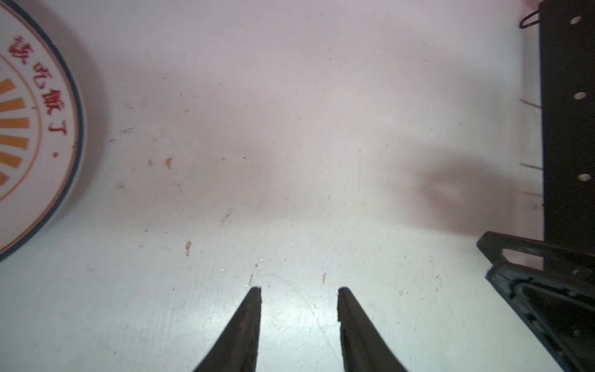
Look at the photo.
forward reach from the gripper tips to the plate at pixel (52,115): 7.6 centimetres
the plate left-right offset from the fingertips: left by 15.9 centimetres
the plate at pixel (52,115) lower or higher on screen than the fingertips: higher
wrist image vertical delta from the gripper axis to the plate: up by 6.4 centimetres
